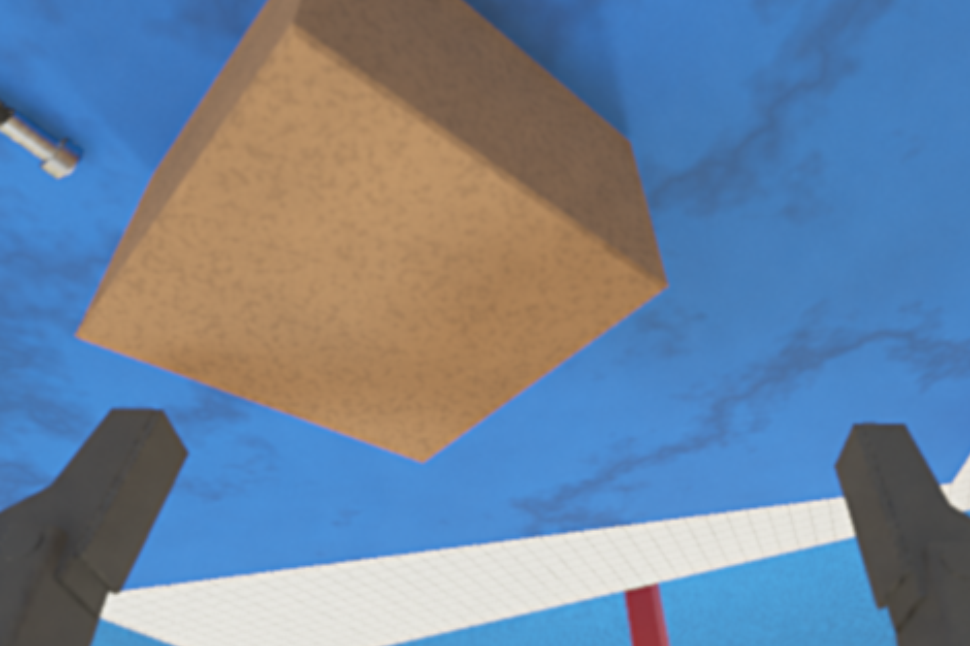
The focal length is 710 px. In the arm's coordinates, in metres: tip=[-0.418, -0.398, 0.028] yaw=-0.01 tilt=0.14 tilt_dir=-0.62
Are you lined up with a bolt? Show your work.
Bolt: pixel (40, 143)
Spot straight below the gripper: (506, 340)
Gap right in the picture ~ -0.086 m
Gap up in the picture ~ 0.020 m
Picture right, in the arm's axes = (cos(yaw), sin(yaw)) = (cos(-0.01), sin(-0.01)) = (1.000, -0.010)
Picture up, in the arm's axes = (-sin(yaw), cos(yaw)) = (0.010, 1.000)
Move = gap right * picture right + gap up * picture up = -0.086 * (1.000, -0.010) + 0.020 * (0.010, 1.000) = (-0.086, 0.021) m
Target = tip + move = (-0.418, -0.398) + (-0.086, 0.021) = (-0.504, -0.377) m
Distance to move = sqrt((-0.086)**2 + 0.021**2) = 0.089 m
Lined up (within 0.02 m)? 0.089 >= 0.02, so no
